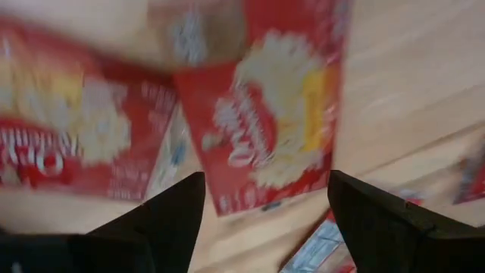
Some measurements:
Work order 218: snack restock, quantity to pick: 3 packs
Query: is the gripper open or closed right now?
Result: open
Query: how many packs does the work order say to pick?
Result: The work order says to pick 3 packs.
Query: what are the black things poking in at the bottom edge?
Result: gripper fingers
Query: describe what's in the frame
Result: A blurry view of several flat red items with pale yellow printed designs, lying on a light surface.
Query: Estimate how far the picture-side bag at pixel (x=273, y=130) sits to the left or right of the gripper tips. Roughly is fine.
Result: Right: 9 millimeters.
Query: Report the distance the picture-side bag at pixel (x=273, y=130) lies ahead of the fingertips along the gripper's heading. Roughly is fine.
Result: 60 millimeters.
